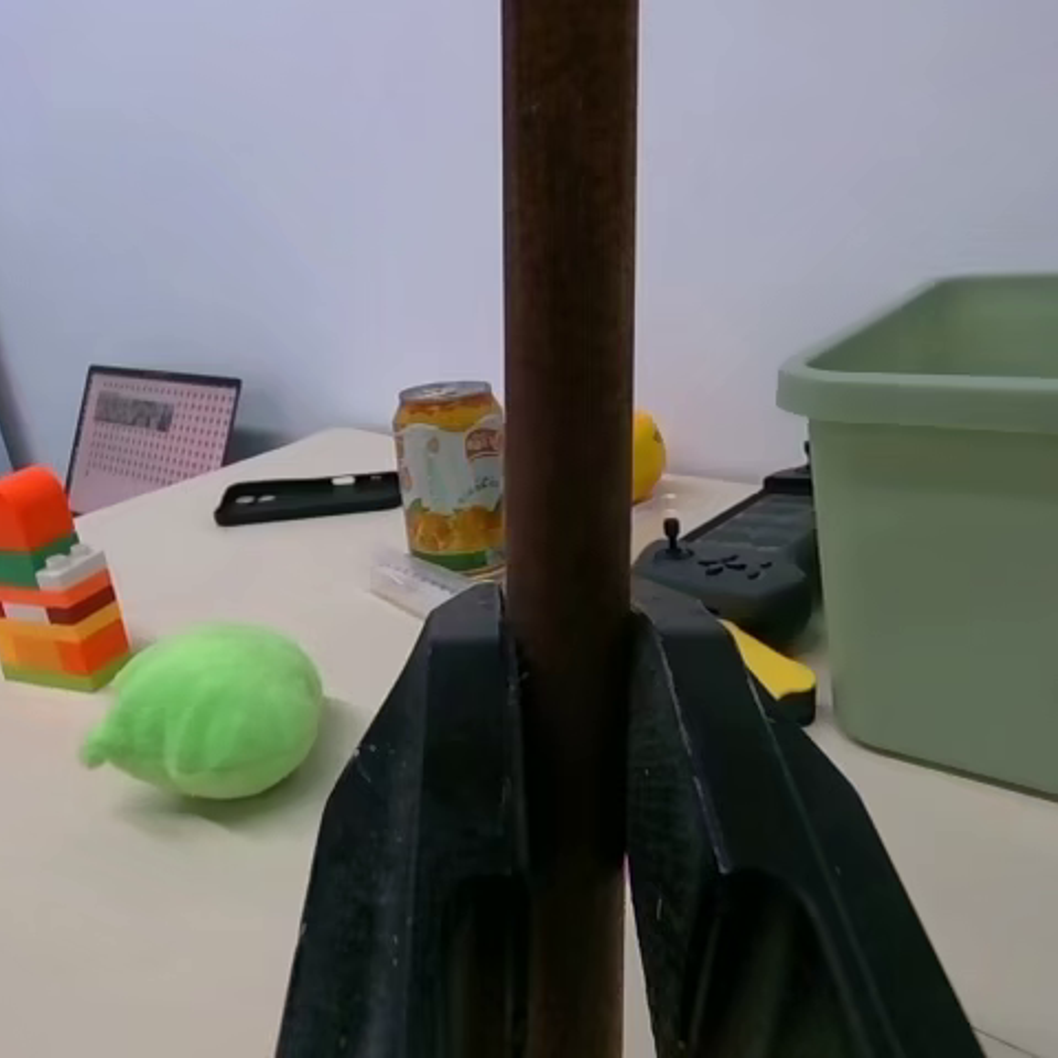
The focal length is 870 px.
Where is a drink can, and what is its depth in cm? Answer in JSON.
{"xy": [448, 472], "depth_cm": 49.5}
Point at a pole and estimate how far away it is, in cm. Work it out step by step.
Position in the image: (569, 441)
Edges: (508, 529), (631, 529)
Span in the image = 631 - 508 = 123 px
Actual span ≈ 1.1 cm
Depth = focal length · actual span / span in the image = 870 · 1.1 / 123 = 7.8 cm
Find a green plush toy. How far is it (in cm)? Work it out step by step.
Position in the image: (199, 708)
Edges: (118, 676), (315, 742)
Span in the image = √((315 - 118)² + (742 - 676)²) = 208 px
Actual span ≈ 8.0 cm
Depth = focal length · actual span / span in the image = 870 · 8.0 / 208 = 33.5 cm
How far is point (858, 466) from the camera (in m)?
0.290
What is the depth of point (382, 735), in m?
0.071
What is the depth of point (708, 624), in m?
0.082
